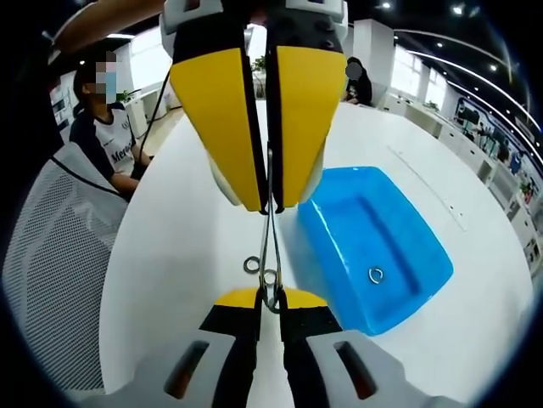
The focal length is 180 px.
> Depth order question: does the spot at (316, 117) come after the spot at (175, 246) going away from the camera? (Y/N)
N
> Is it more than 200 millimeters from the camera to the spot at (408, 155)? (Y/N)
Y
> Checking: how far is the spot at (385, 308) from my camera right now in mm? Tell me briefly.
The camera is separated from the spot at (385, 308) by 130 millimeters.
